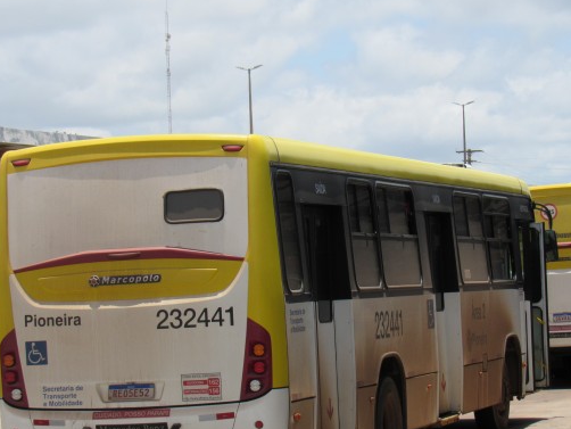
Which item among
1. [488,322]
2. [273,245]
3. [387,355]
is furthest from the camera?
[488,322]

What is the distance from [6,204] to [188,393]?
2.23m

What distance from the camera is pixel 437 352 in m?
13.5

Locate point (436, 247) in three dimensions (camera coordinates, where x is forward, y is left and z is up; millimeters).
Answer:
(13873, -1590, -348)

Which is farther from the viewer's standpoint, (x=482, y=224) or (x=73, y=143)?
(x=482, y=224)

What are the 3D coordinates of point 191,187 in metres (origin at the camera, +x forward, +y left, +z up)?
(10.02, 0.71, 0.21)

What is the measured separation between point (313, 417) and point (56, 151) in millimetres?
2930

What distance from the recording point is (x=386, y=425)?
12029 mm

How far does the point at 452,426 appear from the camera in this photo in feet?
56.6

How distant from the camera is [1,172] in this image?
10.8m

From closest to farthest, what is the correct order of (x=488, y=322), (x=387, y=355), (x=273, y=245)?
(x=273, y=245) → (x=387, y=355) → (x=488, y=322)

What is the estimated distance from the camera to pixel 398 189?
12.8 m

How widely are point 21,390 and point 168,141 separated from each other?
231 cm

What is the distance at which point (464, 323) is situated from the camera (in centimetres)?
1428

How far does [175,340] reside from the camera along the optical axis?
9900mm

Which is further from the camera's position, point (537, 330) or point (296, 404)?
point (537, 330)

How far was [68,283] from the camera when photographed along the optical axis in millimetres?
10254

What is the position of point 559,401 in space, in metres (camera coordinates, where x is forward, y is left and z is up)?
(19.94, -4.15, -2.83)

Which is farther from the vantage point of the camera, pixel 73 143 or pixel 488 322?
pixel 488 322

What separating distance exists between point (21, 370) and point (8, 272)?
792 mm

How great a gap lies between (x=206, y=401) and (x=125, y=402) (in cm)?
65

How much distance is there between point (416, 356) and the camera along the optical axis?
42.2ft

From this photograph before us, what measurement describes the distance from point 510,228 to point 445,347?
3226 mm
